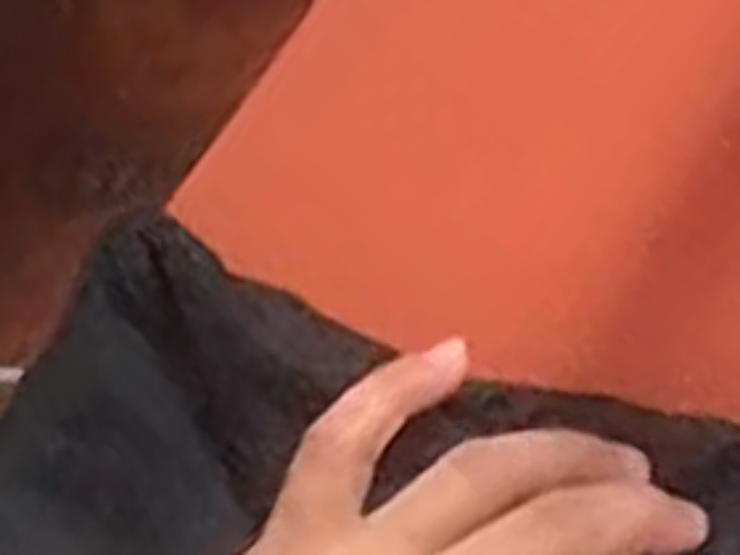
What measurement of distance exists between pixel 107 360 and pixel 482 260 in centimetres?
9.8

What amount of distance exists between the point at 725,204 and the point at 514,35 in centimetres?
7.1

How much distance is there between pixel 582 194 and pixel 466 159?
32 millimetres

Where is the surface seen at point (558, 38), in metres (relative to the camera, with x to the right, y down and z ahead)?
(0.049, -0.062, 0.452)

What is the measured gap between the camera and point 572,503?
39.8cm

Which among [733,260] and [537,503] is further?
[733,260]

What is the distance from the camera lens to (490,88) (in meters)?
0.449

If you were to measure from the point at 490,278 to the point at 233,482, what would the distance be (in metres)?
0.083

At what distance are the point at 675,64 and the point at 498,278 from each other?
0.240ft

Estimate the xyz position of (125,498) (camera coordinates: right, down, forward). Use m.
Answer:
(-0.062, 0.056, 0.447)

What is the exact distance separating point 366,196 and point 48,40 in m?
1.056

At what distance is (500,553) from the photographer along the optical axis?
38.6cm

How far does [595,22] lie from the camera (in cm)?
45.4

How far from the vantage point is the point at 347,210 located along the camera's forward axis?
0.444 metres

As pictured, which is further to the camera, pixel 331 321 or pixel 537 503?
pixel 331 321

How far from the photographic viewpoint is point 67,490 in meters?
0.447

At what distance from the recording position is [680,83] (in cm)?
45.6

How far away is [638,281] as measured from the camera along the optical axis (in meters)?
0.453

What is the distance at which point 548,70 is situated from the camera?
452mm

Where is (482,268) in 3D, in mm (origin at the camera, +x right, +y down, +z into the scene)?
(29, -2, 449)
